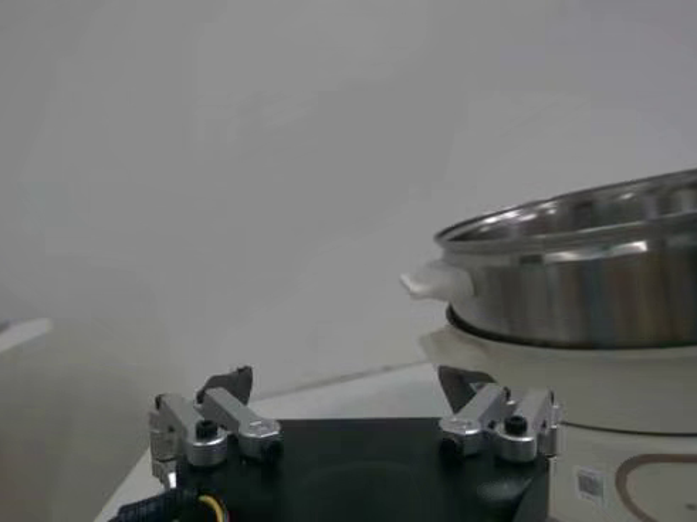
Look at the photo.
Input: I'm trying to tell which is farther from the camera, the spot at pixel x=577, y=454 or the spot at pixel x=0, y=387.
(1) the spot at pixel x=577, y=454
(2) the spot at pixel x=0, y=387
Output: 2
Input: Camera distance of the spot at pixel x=173, y=47?
(1) 68 cm
(2) 121 cm
Output: 1
Input: Along the viewing direction, how far away is the spot at pixel x=609, y=287?
(1) 51 cm
(2) 165 cm
(3) 28 cm
(4) 91 cm
Output: 3
Input: How far away from the viewer does the spot at pixel x=199, y=61 sit?
(1) 40 cm
(2) 115 cm
(3) 68 cm
Output: 3
Input: Tell me the distance between the camera and the spot at pixel x=81, y=186.
(1) 34 cm
(2) 70 cm
Output: 2
Input: From this vantage point, how far off is the spot at pixel x=179, y=126?
(1) 19 cm
(2) 45 cm
(3) 69 cm
(4) 29 cm
Output: 3
Input: Between the spot at pixel x=0, y=387 and the spot at pixel x=179, y=126, how far is it?
(1) 30 cm
(2) 53 cm
Output: 2
